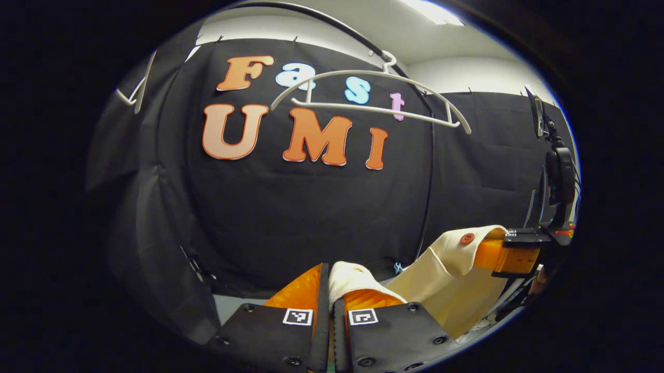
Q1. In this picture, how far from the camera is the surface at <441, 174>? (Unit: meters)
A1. 1.061 m or so.

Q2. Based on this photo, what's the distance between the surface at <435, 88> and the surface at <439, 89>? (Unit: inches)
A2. Close to 2.2 in.

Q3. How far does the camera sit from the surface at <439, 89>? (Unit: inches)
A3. About 50.2 in from the camera.

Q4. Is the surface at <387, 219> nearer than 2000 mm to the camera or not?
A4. yes

